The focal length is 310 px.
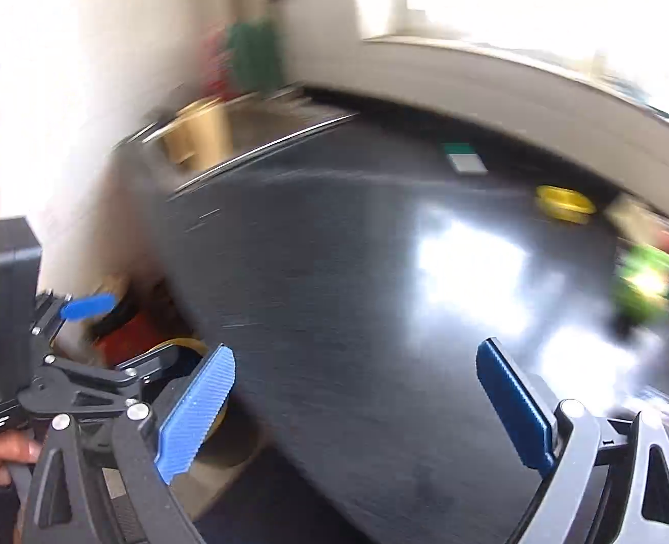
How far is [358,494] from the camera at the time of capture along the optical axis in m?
0.168

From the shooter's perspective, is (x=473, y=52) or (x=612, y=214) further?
(x=473, y=52)

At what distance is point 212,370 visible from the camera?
97mm

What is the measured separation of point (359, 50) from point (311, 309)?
604 mm

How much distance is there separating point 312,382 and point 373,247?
159 millimetres

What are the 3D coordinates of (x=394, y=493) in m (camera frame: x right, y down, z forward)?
(0.036, 0.146, 0.166)

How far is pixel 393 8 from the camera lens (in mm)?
509

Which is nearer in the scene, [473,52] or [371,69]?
[473,52]

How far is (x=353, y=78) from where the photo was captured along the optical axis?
638 millimetres

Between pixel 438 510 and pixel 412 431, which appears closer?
pixel 438 510

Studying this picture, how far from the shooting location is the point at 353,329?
0.261 meters

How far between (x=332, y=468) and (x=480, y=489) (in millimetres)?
102

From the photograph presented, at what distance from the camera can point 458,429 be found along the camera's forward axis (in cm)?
19.0

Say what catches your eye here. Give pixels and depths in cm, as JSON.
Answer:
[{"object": "green-and-white card", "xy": [465, 158], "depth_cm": 45.4}, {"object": "dark countertop", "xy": [345, 282], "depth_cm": 29.7}]

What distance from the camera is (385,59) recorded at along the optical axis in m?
0.537

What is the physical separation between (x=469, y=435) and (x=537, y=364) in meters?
0.087

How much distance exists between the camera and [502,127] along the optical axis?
17.34 inches

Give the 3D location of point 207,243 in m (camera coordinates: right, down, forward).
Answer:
(-0.156, -0.033, 0.361)
